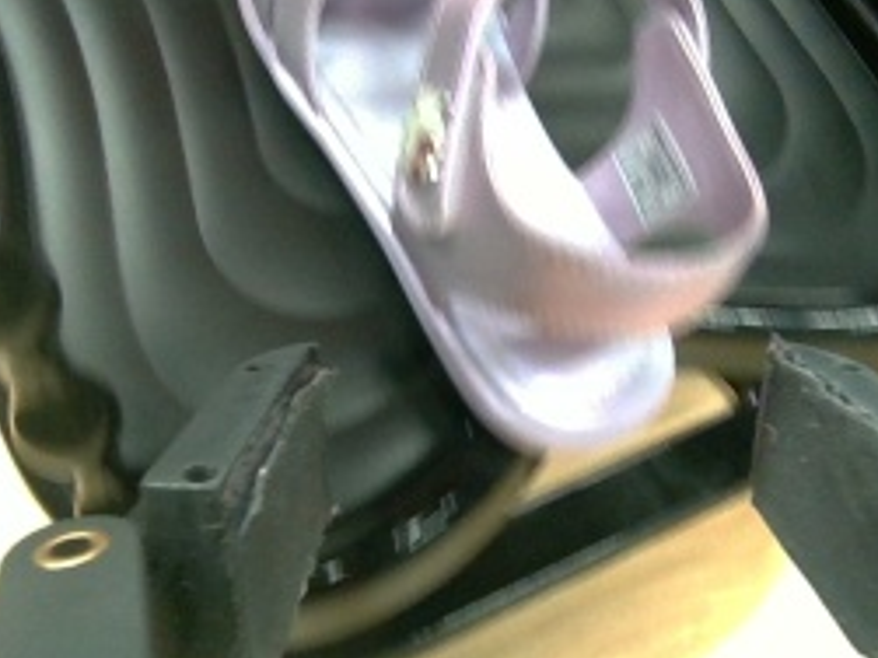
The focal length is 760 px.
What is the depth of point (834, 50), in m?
0.242
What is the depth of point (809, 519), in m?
0.089
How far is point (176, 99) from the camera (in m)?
0.189
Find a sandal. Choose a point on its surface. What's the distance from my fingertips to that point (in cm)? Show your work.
Where the fingertips would meet: pixel (530, 397), depth ≈ 11.2 cm
Sandal: pixel (557, 260), depth ≈ 12.2 cm
Ahead = object depth - fingertip depth = 12.2 - 11.2 = 1.0 cm
Right of the fingertips ≈ 0.5 cm
Down from the fingertips ≈ -2.1 cm
Total distance = √(ahead² + right² + down²) = √(1.0² + 0.5² + (-2.1)²) = 2.4 cm
